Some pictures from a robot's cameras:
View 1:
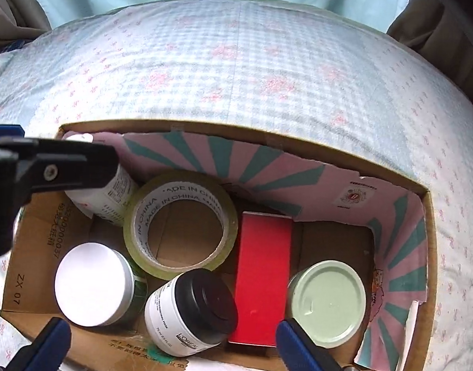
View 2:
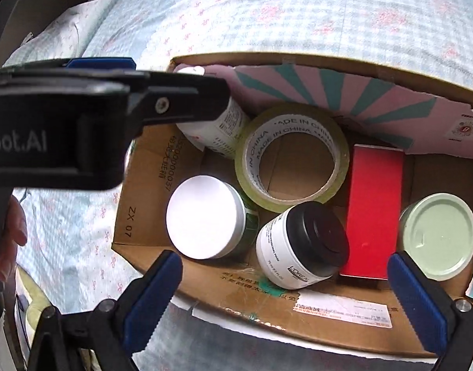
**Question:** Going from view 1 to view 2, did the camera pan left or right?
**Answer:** left

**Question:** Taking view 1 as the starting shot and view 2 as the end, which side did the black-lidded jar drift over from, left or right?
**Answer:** left

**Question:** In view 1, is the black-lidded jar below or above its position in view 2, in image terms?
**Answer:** below

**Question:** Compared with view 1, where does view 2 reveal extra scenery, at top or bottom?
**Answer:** bottom

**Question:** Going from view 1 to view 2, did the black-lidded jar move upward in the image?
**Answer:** yes

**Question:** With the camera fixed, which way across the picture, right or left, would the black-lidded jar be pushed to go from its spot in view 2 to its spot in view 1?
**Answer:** left

